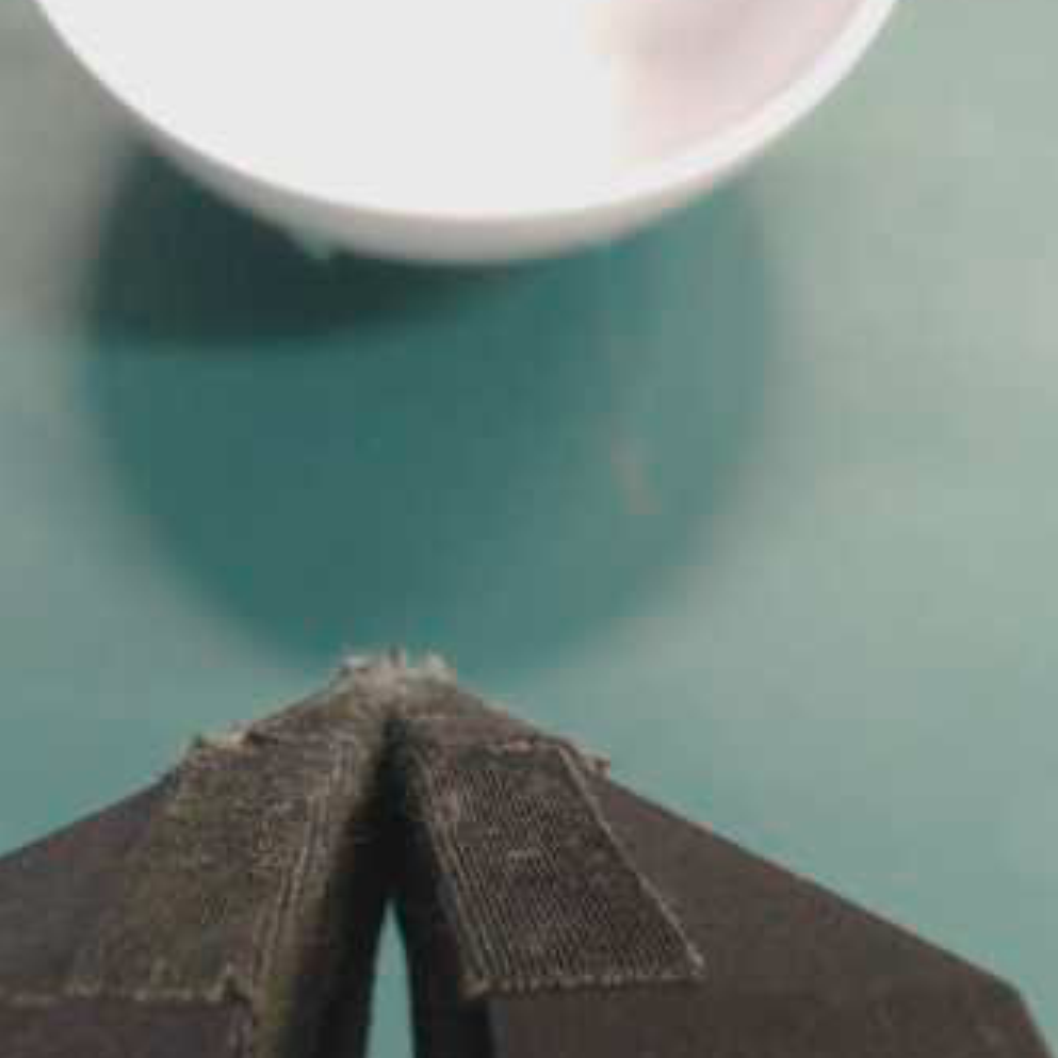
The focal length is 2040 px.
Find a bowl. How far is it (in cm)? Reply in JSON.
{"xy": [343, 59], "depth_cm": 31.2}
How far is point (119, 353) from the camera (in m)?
0.30
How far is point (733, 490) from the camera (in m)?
0.28
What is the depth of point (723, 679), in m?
0.27
